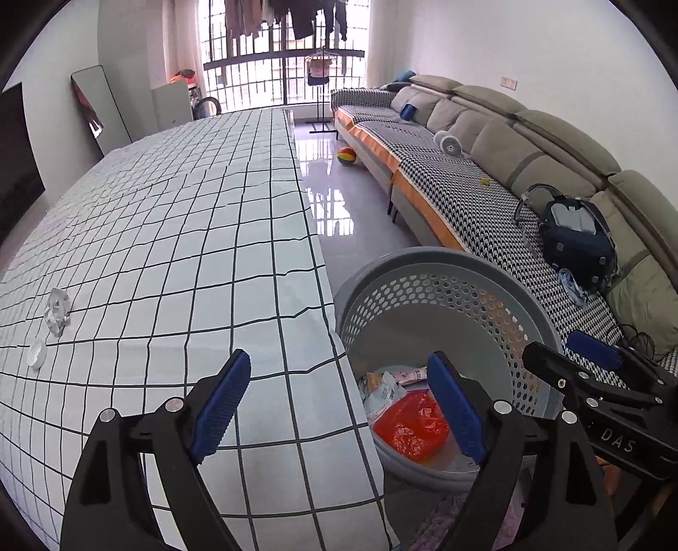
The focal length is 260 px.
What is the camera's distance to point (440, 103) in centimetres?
161.7

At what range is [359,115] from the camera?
184.9cm

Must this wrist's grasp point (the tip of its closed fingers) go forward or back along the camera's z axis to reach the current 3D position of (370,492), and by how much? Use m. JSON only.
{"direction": "back", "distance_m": 0.022}

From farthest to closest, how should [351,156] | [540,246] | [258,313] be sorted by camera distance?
1. [351,156]
2. [540,246]
3. [258,313]

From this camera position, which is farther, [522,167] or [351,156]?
[351,156]

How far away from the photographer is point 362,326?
0.32 metres

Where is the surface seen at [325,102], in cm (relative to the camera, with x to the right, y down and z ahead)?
(-20.3, -256.8, 302.5)

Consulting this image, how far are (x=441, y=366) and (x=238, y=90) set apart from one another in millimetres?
4171

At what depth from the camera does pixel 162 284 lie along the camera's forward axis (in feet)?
0.70

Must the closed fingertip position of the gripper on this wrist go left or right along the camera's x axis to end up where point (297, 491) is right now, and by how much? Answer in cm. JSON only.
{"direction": "left", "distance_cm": 2.4}

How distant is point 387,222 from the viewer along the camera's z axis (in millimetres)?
1553

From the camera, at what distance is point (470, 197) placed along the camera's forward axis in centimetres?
91.8

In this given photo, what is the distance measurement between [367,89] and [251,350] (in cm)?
298.8

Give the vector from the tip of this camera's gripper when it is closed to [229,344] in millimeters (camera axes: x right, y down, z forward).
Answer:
(-82, 11, 48)

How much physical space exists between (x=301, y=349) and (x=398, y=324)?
0.22 metres

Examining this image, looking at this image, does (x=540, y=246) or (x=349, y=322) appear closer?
(x=349, y=322)

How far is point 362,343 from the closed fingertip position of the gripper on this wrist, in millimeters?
219

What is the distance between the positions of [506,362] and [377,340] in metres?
0.19

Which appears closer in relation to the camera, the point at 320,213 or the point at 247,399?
the point at 247,399

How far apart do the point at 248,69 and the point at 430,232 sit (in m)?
3.60

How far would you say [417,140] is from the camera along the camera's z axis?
1437 mm

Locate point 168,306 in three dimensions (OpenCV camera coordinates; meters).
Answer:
(-0.154, 0.021, 0.198)

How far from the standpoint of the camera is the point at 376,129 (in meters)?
1.51

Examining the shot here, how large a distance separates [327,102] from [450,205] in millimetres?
3194

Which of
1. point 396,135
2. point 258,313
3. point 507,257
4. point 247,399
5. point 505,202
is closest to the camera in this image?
point 247,399

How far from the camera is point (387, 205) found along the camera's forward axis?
1.69 meters

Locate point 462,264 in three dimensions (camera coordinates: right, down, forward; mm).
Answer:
(154, -24, 297)
